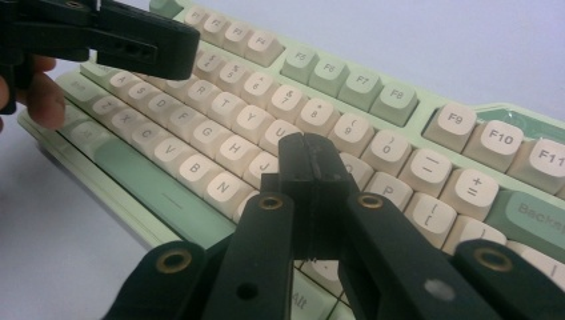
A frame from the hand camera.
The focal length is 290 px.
[request] Give the depth of the keyboard at pixel x=373, y=100 relative to the camera. Use a full sentence.
[reply] Relative to the camera, the keyboard at pixel x=373, y=100 sits at a depth of 145 millimetres.
[request] What's the distance to the spot at x=268, y=128 from the camera position? Use a full sentence.
[reply] The estimated depth of the spot at x=268, y=128 from the camera is 144 millimetres.
[request] What is the distance between the camera and the spot at x=295, y=90? Use a full sentence.
[reply] The depth at the spot at x=295, y=90 is 151 millimetres.
[request] Range to the spot at x=95, y=275? Use a full sentence.
[reply] The photo places the spot at x=95, y=275 at a depth of 145 millimetres.
[request] What is the distance between the camera and the spot at x=129, y=128? Use a full sentence.
[reply] The photo places the spot at x=129, y=128 at a depth of 156 millimetres.
[request] How far back from the lens is the spot at x=13, y=128? Use a full sentence.
[reply] The depth at the spot at x=13, y=128 is 202 millimetres.
[request] Next: the spot at x=209, y=62 or the spot at x=328, y=44, which is closer to the camera? Use a full sentence.
[reply] Of the spot at x=209, y=62 and the spot at x=328, y=44, the camera is closer to the spot at x=209, y=62.
